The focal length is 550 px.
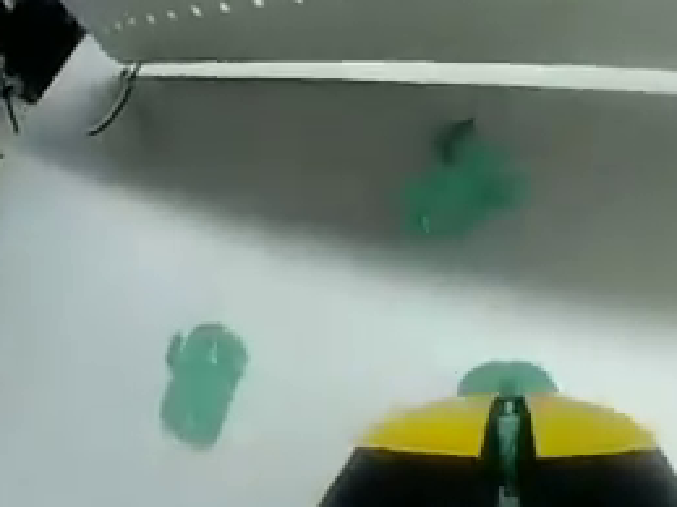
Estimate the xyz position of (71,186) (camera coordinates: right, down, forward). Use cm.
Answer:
(-19.2, -3.5, 36.0)

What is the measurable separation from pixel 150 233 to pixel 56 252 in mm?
105

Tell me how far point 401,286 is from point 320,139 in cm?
8.6

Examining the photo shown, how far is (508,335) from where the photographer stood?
155 mm

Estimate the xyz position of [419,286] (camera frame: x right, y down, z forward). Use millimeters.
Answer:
(26, 11, 179)

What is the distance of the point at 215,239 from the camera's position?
24.4cm

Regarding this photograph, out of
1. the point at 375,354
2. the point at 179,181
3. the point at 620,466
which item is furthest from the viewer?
the point at 179,181

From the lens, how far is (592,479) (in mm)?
76

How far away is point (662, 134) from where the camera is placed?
0.498 feet

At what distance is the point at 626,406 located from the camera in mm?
127

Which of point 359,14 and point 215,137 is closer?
point 359,14

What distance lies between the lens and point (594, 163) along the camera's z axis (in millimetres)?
162

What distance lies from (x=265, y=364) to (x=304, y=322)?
2.2 centimetres

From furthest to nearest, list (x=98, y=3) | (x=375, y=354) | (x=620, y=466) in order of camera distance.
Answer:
1. (x=98, y=3)
2. (x=375, y=354)
3. (x=620, y=466)

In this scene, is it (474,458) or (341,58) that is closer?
(474,458)

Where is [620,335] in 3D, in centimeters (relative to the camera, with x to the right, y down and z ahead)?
(7.4, 2.5, 13.6)

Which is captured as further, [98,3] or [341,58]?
[98,3]

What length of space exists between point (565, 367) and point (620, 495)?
73mm

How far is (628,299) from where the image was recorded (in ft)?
0.454

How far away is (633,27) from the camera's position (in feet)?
0.458

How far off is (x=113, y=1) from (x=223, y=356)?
0.228 metres

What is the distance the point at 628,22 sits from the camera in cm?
13.9

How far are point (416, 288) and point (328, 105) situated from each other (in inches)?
4.22
